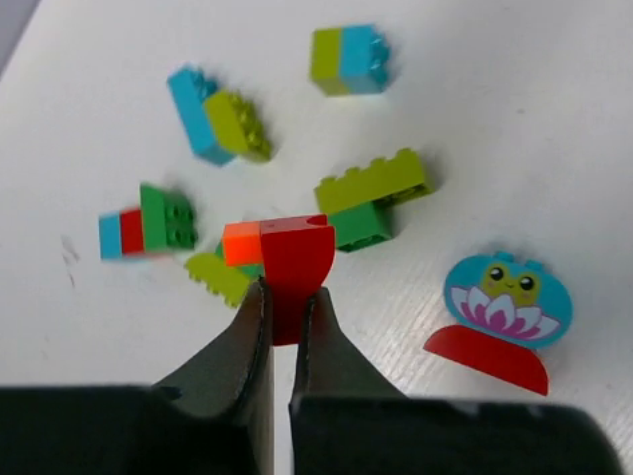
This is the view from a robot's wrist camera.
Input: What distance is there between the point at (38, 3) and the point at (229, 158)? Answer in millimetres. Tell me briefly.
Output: I'd say 266 mm.
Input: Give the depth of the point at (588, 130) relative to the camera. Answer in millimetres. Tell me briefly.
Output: It's 285 mm away.
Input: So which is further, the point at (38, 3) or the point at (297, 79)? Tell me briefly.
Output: The point at (38, 3) lies farther out.
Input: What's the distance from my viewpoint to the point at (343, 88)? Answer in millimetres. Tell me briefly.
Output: About 330 mm.
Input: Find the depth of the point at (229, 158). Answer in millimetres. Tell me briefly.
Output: About 363 mm.
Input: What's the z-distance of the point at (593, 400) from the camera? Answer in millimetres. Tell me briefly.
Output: Roughly 270 mm from the viewpoint.
